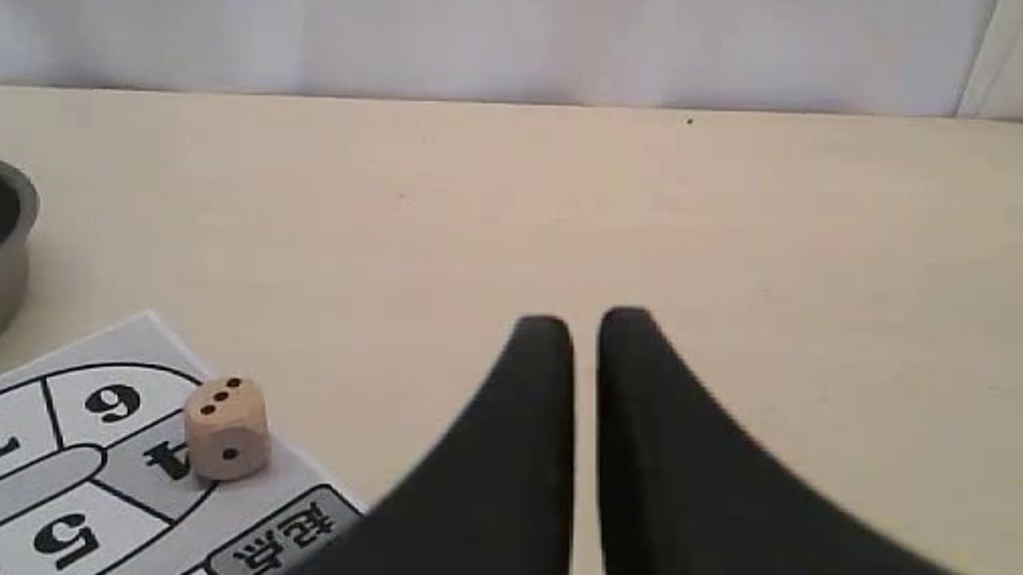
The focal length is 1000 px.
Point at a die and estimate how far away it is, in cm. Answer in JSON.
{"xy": [225, 416], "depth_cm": 38.3}
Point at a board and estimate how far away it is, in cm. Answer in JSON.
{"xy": [63, 535], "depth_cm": 36.8}
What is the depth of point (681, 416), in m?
0.089
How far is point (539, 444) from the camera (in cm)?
8.5
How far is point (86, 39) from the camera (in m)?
0.698
